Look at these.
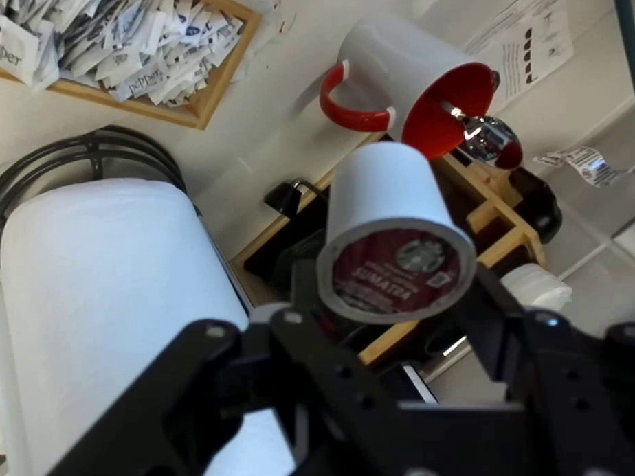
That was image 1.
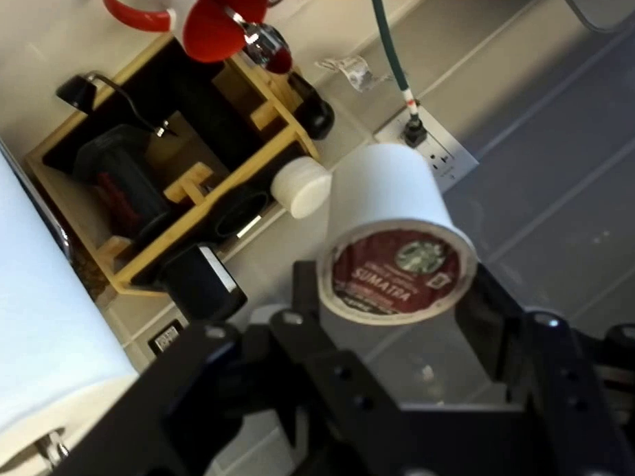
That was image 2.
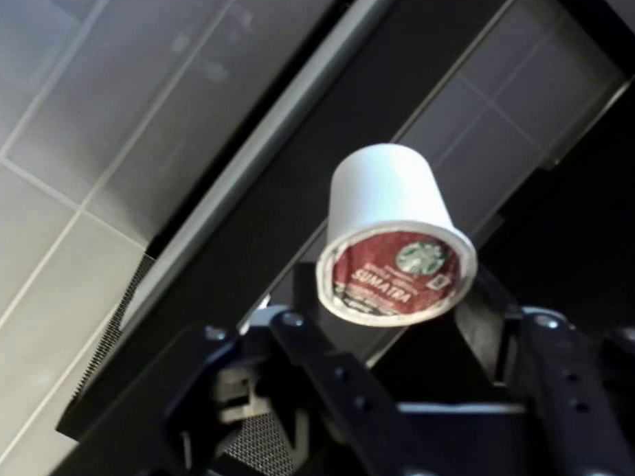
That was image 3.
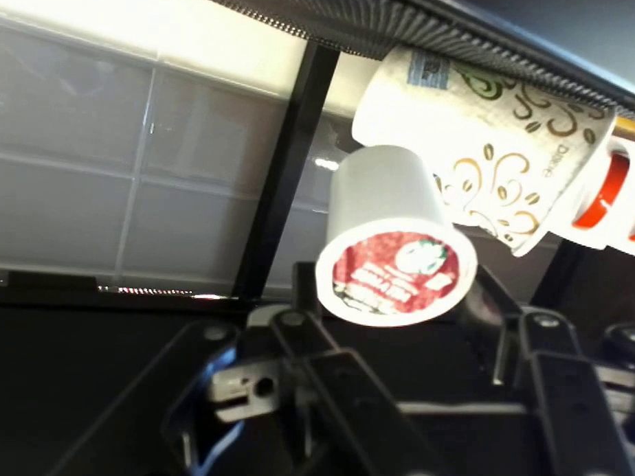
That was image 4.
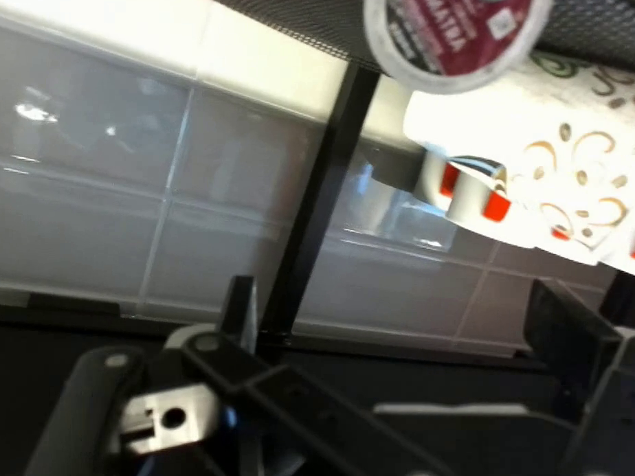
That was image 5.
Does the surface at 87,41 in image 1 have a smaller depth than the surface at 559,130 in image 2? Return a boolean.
true
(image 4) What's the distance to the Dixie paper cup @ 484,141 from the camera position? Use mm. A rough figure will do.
about 254 millimetres
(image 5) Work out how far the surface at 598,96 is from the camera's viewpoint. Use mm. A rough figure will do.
about 226 millimetres
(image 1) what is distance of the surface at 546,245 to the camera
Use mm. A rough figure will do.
about 575 millimetres
